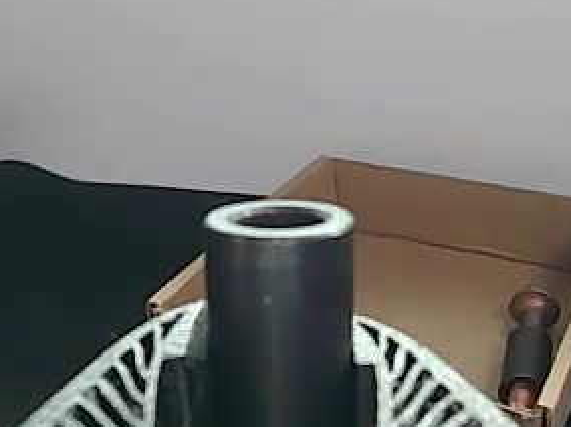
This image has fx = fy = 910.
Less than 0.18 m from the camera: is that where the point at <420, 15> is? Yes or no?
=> No.
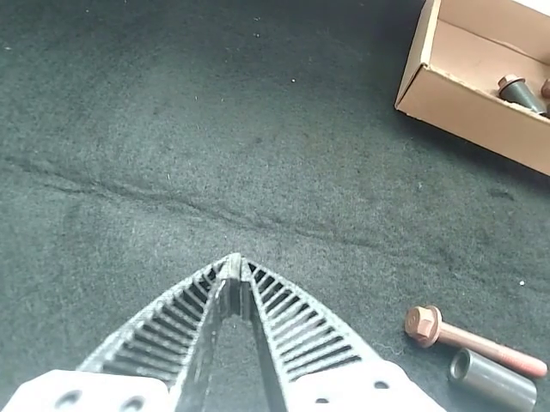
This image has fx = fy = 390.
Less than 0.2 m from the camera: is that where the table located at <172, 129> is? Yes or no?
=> No.
